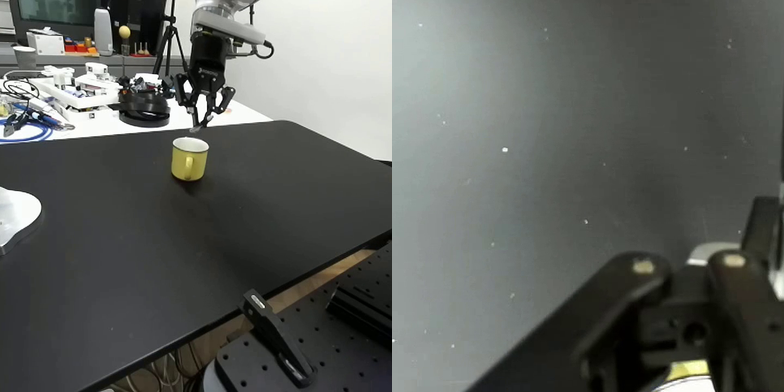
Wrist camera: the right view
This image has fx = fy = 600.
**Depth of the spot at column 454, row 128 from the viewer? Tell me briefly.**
Approximately 13.5 in.

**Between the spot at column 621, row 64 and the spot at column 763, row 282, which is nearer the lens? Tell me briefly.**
That's the spot at column 763, row 282.

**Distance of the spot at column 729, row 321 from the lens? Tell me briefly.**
Close to 4.0 in.

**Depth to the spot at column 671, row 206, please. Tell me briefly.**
Estimated at 13.1 in.

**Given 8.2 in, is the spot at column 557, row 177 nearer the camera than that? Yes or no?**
No.

